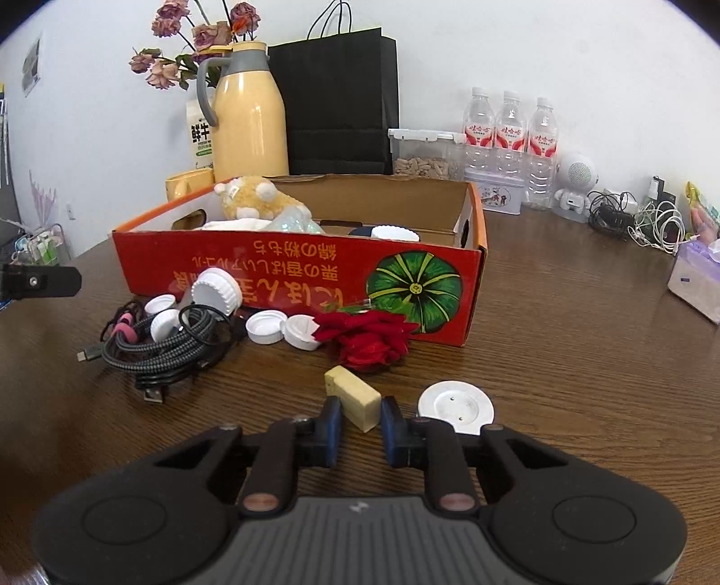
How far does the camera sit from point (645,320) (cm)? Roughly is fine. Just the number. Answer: 24
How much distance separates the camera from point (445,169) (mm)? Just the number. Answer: 513
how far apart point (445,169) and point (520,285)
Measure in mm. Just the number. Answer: 313
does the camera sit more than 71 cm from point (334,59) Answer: No.
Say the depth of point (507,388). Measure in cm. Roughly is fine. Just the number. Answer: 19
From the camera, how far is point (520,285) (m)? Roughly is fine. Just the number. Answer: 0.30
